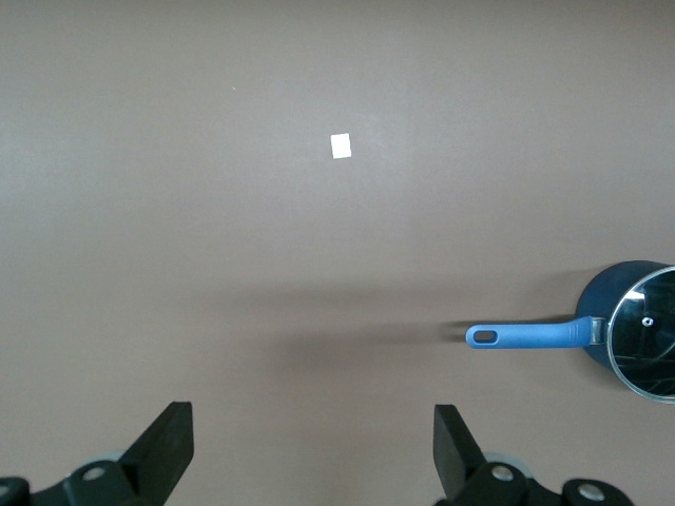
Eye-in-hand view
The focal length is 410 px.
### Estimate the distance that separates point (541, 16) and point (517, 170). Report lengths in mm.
194

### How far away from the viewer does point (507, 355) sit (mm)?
579

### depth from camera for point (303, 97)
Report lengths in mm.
537

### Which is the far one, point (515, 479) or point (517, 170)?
point (517, 170)

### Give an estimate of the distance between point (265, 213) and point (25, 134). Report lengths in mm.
343

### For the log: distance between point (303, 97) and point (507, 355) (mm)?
455

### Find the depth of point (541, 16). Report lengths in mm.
516

